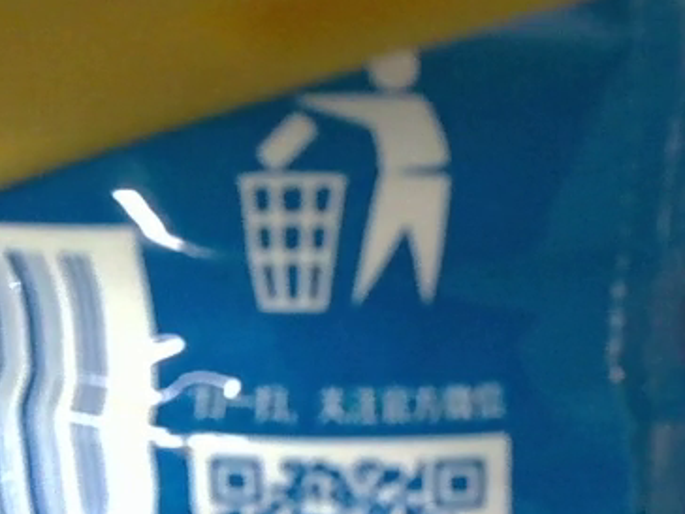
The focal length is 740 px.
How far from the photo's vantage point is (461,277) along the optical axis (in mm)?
50

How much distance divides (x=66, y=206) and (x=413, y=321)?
25mm

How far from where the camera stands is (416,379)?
49mm

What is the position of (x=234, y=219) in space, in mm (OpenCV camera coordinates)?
(-7, -3, 50)

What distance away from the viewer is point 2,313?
0.185ft

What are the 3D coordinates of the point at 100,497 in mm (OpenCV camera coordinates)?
(-17, 17, 53)

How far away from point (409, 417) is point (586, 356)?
1.4cm

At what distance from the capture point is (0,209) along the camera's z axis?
5.5 cm

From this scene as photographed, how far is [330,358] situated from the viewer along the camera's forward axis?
0.162 ft

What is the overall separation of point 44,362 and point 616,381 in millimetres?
42

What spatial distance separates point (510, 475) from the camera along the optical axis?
5.1 centimetres

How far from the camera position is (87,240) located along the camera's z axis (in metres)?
0.052

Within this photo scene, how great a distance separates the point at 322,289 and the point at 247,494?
0.60 inches

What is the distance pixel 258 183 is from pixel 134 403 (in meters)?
0.018

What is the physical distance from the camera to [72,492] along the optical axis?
0.054 metres

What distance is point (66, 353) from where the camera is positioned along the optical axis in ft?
0.176

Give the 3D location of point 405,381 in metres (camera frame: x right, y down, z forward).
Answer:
(0.004, 0.008, 0.049)
